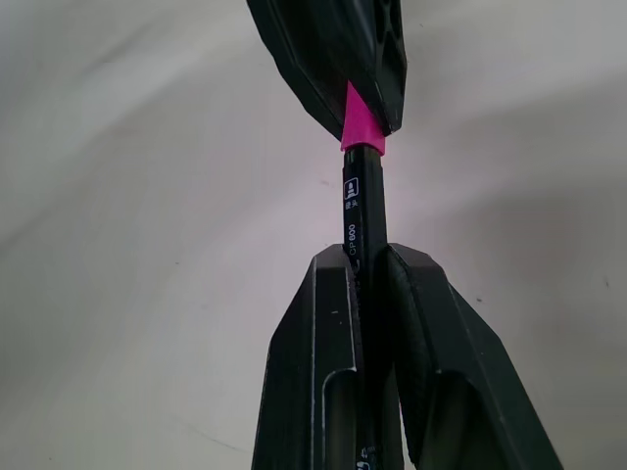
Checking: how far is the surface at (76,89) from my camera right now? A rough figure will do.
about 240 mm
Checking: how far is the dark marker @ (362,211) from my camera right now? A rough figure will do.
about 96 mm
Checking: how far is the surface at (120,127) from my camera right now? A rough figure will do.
about 223 mm
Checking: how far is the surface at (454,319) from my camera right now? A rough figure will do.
about 64 mm
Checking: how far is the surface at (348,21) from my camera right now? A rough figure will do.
about 93 mm
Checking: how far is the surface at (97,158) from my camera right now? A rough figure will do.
about 219 mm
